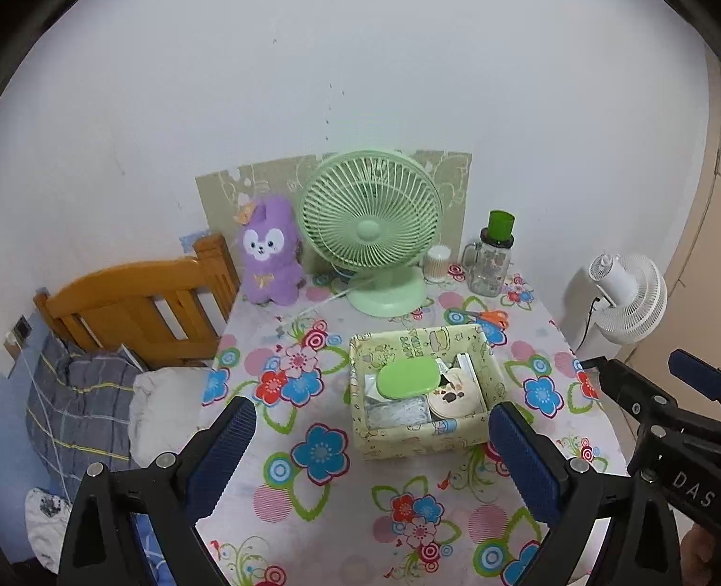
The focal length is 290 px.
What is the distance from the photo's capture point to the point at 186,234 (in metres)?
0.61

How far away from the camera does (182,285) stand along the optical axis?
25.47 inches

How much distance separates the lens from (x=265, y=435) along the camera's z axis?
15.15 inches

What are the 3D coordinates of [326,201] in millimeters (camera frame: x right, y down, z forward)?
(-49, -130, 393)

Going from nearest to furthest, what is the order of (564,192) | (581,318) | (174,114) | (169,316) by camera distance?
(174,114), (564,192), (169,316), (581,318)

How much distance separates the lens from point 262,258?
22.11 inches

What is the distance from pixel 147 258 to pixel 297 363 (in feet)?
1.74

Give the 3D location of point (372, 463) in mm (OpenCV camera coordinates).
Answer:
(15, 232, 347)

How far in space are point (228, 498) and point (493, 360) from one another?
423mm

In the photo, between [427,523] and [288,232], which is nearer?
[427,523]

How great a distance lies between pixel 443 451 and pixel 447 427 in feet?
0.32

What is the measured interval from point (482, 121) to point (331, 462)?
27.02 inches

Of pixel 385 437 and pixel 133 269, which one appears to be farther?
pixel 133 269

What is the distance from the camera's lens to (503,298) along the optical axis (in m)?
0.60

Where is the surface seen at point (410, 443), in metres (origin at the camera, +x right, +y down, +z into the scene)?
(0.059, 0.177, 0.306)

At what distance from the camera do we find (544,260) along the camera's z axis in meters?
0.73

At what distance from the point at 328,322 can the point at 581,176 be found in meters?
0.75

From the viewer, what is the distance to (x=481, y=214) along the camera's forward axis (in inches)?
25.19

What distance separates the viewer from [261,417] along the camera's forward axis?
0.41m

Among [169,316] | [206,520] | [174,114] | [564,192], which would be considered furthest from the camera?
[169,316]

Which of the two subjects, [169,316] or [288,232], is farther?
[169,316]

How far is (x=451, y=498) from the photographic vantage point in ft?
0.97

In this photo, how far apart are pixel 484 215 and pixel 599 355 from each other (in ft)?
3.99
